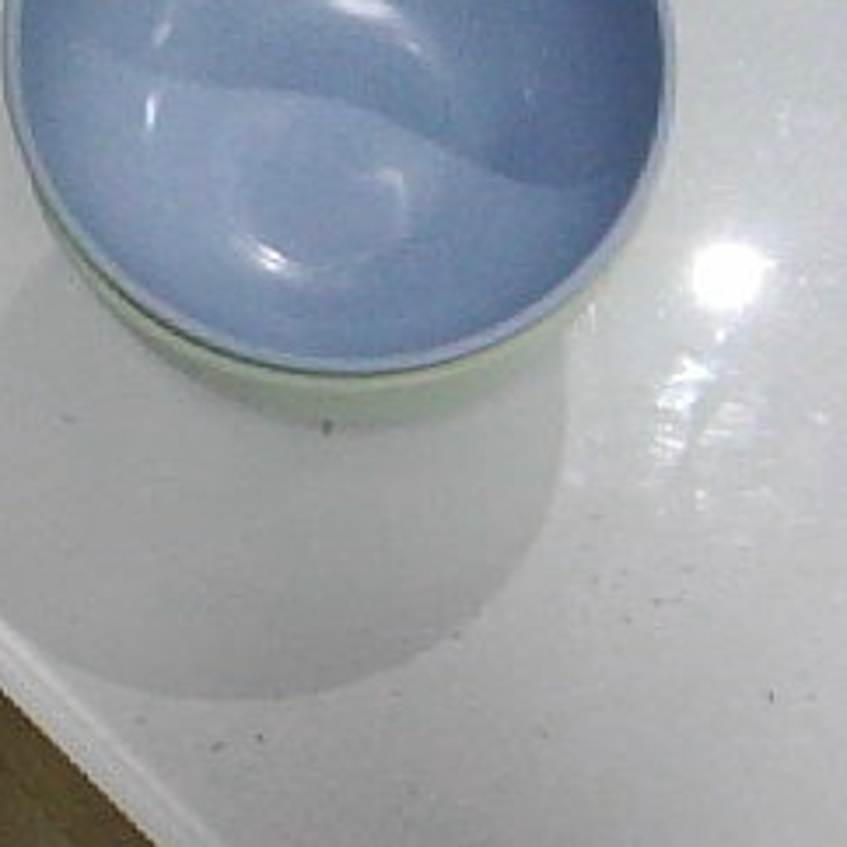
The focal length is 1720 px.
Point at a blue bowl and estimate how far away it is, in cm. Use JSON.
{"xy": [341, 54], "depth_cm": 40.8}
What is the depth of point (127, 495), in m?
0.39
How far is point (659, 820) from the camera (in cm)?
36.5
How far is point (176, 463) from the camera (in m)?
0.40
